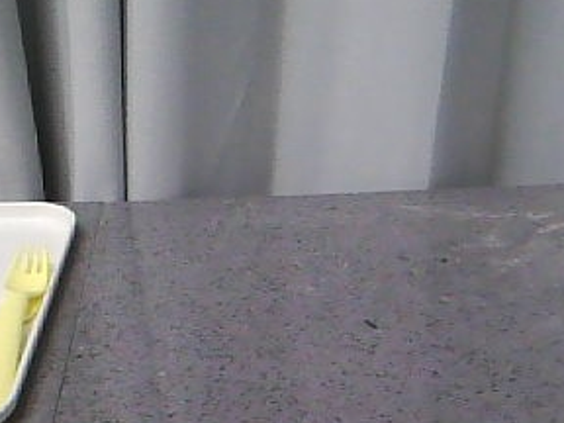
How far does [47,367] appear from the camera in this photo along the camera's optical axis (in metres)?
0.508

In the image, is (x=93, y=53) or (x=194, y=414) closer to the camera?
(x=194, y=414)

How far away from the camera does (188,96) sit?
2.298ft

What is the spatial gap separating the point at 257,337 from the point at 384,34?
0.879 feet

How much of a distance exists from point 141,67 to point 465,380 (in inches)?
12.76

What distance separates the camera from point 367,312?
0.565m

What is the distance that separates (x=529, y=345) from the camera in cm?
53.3

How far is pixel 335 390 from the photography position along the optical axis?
1.614 ft

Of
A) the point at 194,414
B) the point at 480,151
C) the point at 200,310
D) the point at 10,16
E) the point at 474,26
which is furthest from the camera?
the point at 480,151

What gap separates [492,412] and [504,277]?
0.477ft

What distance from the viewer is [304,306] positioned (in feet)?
1.869

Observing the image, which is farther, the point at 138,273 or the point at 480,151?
the point at 480,151

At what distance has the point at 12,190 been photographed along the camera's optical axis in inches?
27.78

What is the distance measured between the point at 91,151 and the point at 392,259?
0.778 ft

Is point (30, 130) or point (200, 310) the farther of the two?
point (30, 130)

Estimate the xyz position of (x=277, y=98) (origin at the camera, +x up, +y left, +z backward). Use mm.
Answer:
(84, 4, -726)

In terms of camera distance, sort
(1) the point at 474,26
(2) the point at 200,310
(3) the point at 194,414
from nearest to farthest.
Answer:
(3) the point at 194,414 → (2) the point at 200,310 → (1) the point at 474,26

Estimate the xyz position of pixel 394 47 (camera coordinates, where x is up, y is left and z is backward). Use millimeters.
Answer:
(116, -80, -702)

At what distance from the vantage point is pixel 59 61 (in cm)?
69.0

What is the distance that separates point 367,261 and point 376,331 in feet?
0.282

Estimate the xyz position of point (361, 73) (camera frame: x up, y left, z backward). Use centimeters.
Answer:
(10.0, -5.7, -71.2)

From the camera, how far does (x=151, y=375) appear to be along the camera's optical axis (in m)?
0.503

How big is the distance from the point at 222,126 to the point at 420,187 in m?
0.157
